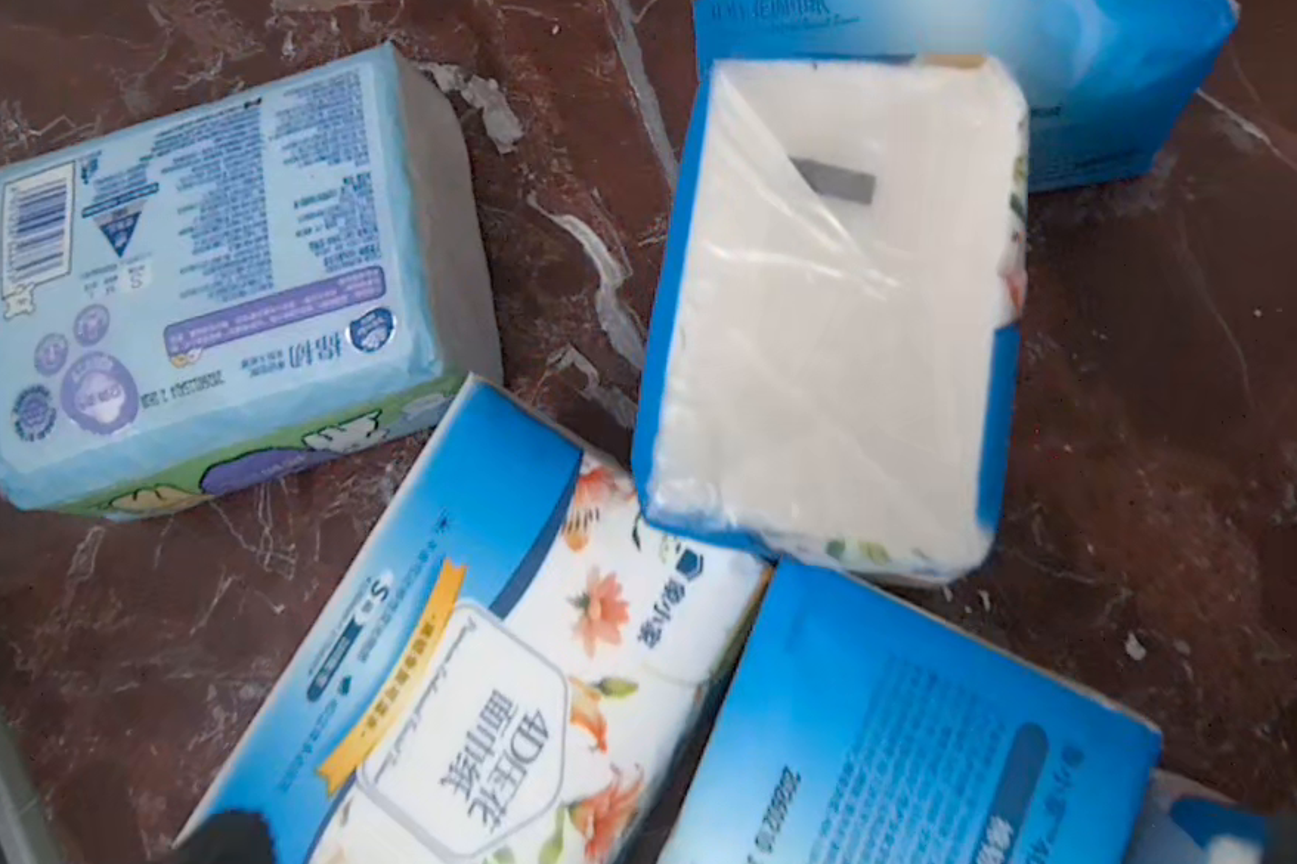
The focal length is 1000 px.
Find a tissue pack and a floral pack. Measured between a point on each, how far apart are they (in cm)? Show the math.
Tissue pack: pixel (235, 266), depth ≈ 28.3 cm
Floral pack: pixel (452, 758), depth ≈ 22.6 cm
Offset in the image plane ≈ 13.2 cm
Depth offset = 28.3 - 22.6 = 5.7 cm
Total distance = √(offset in the image plane² + depth offset²) = √(13.2² + 5.7²) = 14.4 cm
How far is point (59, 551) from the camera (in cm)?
33.3
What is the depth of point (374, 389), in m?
0.278
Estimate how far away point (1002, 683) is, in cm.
21.7
